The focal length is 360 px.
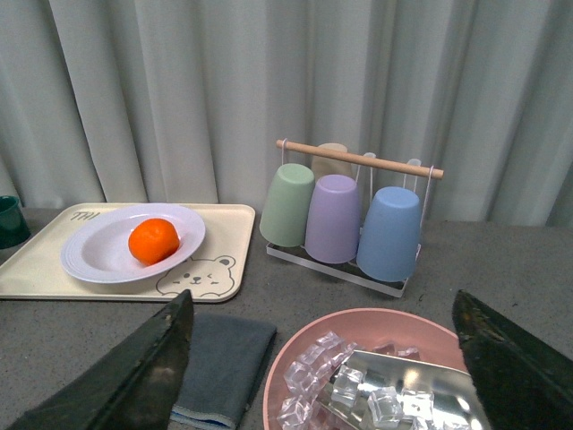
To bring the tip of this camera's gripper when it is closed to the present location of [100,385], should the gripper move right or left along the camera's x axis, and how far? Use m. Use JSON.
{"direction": "left", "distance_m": 0.042}

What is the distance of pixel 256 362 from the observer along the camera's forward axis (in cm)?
39.8

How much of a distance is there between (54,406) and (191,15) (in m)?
0.61

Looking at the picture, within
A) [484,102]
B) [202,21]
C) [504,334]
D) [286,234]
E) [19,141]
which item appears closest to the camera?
[504,334]

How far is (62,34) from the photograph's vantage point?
1.776 ft

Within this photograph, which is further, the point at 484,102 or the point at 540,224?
the point at 540,224

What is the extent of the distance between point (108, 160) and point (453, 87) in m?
0.64

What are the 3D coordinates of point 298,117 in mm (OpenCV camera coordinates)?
(21, -180, 634)

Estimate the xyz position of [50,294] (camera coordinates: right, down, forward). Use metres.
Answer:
(-0.339, 0.107, 0.507)

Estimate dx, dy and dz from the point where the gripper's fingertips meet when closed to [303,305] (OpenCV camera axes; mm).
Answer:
(16, 99, 405)

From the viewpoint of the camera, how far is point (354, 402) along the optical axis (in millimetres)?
293

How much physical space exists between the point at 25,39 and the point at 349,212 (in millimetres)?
573

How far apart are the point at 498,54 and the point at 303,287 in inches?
19.24

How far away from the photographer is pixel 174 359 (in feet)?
0.28

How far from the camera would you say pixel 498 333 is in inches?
3.17

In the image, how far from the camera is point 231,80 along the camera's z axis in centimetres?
60.1

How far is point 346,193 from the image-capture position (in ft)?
1.48

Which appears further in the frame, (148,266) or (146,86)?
(146,86)

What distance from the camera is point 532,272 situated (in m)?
0.57

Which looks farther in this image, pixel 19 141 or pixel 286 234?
pixel 19 141

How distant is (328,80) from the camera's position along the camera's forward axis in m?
0.61

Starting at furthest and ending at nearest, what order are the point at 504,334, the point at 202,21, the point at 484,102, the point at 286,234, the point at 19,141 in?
the point at 19,141, the point at 484,102, the point at 202,21, the point at 286,234, the point at 504,334

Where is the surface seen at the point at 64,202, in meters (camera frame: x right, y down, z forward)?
(-0.470, -0.037, 0.750)

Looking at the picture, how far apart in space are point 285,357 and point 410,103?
49.8 centimetres

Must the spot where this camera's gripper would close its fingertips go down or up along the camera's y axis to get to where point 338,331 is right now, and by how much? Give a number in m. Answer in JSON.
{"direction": "down", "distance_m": 0.088}

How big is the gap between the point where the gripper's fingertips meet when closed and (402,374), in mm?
246

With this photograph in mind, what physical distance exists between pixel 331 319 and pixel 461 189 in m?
0.49
